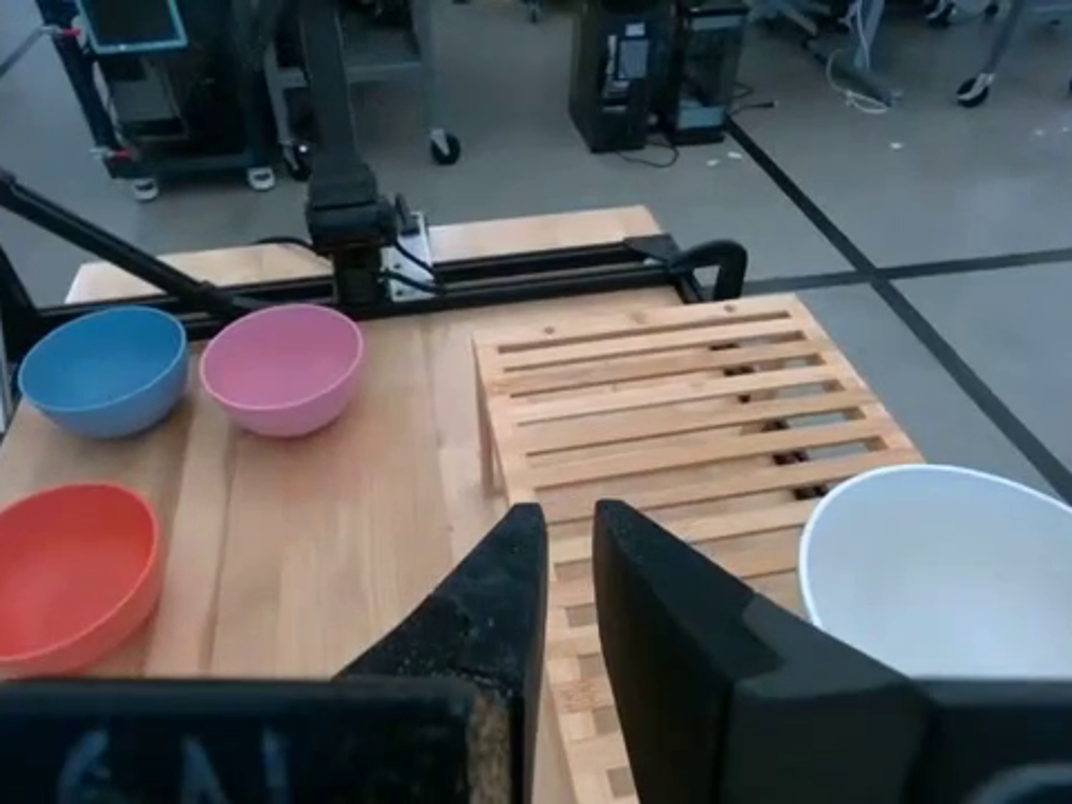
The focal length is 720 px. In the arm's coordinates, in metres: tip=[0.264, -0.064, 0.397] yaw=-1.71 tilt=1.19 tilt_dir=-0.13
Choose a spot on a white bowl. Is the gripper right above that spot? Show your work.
White bowl: pixel (994, 586)
Where the gripper would land: below the picture
Gap right in the picture: about 0.221 m
Gap up in the picture: about 0.125 m
Picture right, in the arm's axes = (cos(yaw), sin(yaw)) = (cos(-1.71), sin(-1.71)) = (-0.139, -0.990)
Picture up, in the arm's axes = (-sin(yaw), cos(yaw)) = (0.990, -0.139)
Move = gap right * picture right + gap up * picture up = 0.221 * (-0.139, -0.990) + 0.125 * (0.990, -0.139) = (0.093, -0.236) m
Target = tip + move = (0.264, -0.064) + (0.093, -0.236) = (0.357, -0.300) m
Length of the move = sqrt(0.093^2 + (-0.236)^2) = 0.254 m
Lined up (within 0.02 m)? 0.254 >= 0.02, so no
